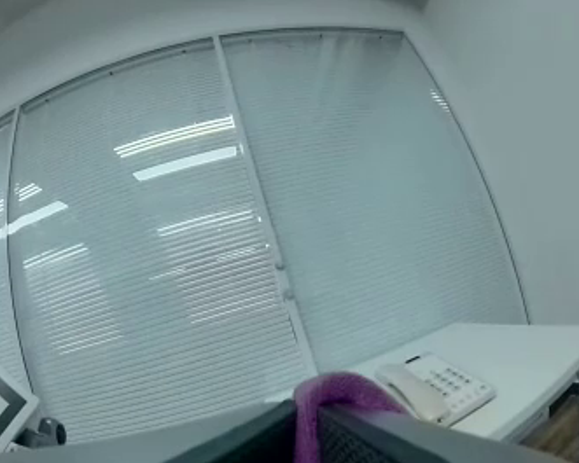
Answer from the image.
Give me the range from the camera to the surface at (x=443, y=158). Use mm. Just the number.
1118

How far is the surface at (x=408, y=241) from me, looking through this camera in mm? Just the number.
992

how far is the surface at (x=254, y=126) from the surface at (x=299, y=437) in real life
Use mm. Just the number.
1107

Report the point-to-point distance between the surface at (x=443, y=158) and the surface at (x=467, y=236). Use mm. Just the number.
384

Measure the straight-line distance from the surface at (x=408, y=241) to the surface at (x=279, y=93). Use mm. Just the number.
839

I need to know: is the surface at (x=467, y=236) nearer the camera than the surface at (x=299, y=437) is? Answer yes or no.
No

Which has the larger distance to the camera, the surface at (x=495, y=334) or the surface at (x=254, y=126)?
surface at (x=254, y=126)

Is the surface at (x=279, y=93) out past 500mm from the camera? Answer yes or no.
Yes

